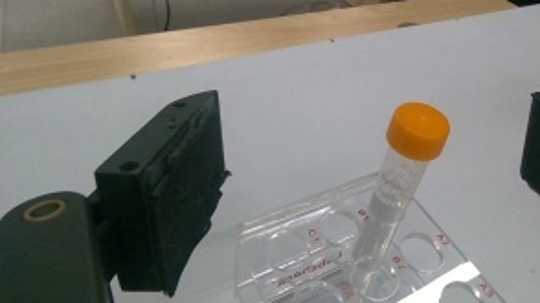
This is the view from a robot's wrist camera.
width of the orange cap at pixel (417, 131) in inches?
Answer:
0.8 inches or so.
